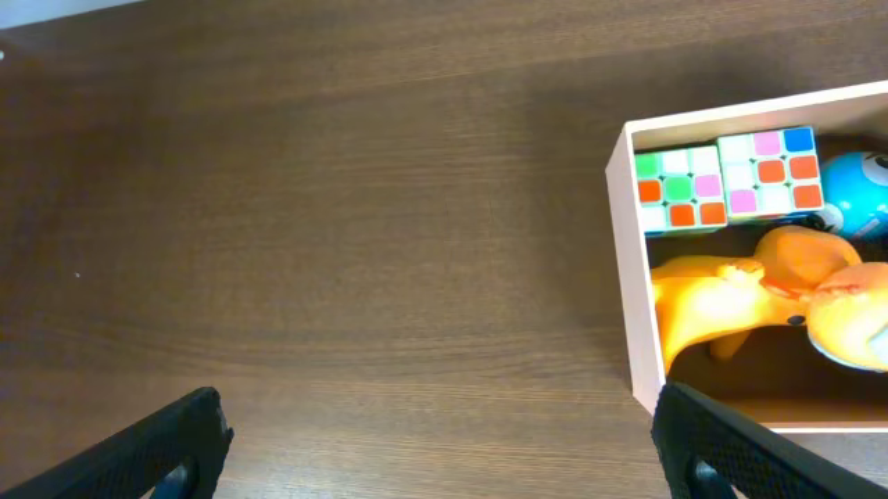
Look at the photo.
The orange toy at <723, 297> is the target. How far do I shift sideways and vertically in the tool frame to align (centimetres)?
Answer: 18.1 centimetres right, 8.2 centimetres down
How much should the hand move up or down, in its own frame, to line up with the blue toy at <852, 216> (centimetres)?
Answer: 3.4 centimetres down
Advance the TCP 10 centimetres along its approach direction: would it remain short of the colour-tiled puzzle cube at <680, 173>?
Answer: Yes
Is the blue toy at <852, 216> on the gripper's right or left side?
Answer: Right
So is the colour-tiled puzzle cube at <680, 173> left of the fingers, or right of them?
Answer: Right
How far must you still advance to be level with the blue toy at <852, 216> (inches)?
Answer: 7.8 inches
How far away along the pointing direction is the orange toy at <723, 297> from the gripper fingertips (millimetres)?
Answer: 176 millimetres
